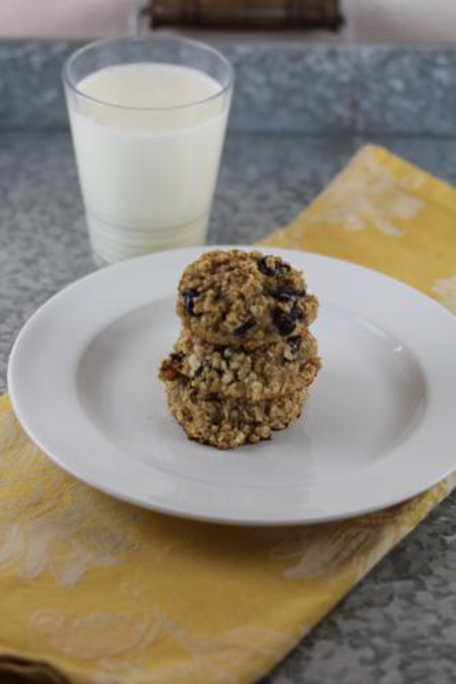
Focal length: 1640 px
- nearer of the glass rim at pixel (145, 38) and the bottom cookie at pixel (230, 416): bottom cookie
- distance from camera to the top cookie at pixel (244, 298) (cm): 62
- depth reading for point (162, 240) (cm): 79
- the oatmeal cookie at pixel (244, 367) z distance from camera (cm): 63
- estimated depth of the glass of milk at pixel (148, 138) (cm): 74
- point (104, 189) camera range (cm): 77
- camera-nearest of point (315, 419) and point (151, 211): point (315, 419)
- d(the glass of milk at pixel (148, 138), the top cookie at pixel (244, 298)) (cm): 15
